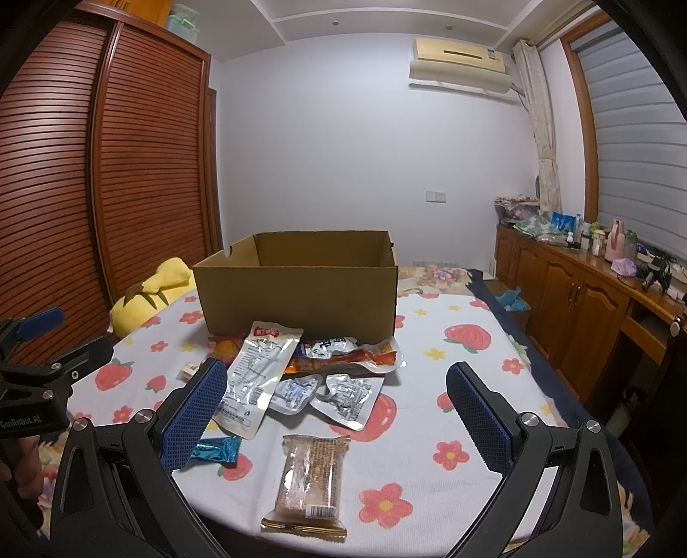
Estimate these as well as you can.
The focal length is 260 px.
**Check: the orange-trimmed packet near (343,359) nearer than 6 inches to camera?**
no

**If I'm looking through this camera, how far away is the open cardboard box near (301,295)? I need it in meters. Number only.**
0.357

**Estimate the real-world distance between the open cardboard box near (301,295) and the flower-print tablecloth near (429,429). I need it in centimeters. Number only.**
23.3

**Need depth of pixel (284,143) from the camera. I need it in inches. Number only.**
80.4

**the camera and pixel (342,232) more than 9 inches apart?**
yes

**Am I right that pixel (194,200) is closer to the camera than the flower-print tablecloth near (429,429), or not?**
no

